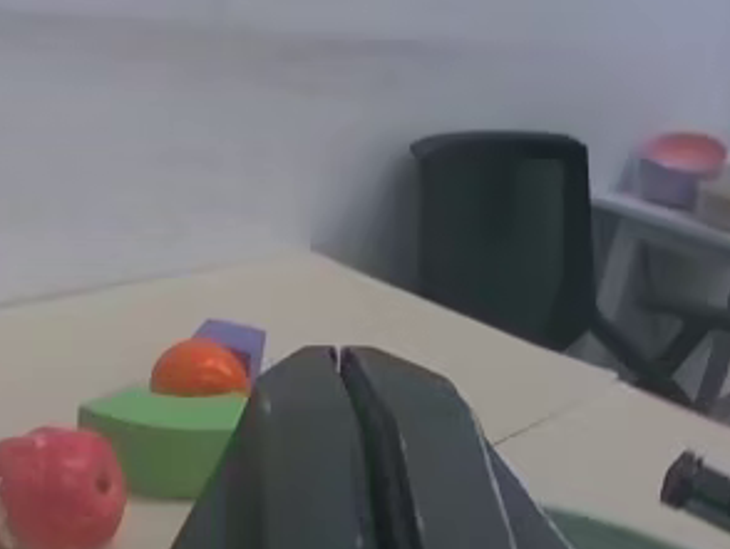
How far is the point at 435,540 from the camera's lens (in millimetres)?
64

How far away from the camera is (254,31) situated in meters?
0.856

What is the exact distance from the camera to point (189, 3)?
31.71 inches

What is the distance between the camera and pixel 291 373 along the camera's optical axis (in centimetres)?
8.1

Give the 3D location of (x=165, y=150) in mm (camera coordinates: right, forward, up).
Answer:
(-171, 828, 106)

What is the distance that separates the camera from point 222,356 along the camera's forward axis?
0.574 meters

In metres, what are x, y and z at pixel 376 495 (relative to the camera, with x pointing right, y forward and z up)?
(0.001, 0.068, -0.016)

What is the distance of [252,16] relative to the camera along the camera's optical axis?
85.0 cm

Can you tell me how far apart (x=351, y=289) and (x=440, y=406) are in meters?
0.866

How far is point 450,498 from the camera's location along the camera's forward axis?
68 millimetres

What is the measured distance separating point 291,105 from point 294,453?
2.801 ft

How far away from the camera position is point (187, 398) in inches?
21.83

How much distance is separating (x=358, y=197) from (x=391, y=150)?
0.060 m

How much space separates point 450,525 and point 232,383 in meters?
0.510

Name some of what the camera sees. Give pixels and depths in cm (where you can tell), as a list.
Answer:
- black chair (520,229)
- cluttered side table (716,219): 129.5 cm
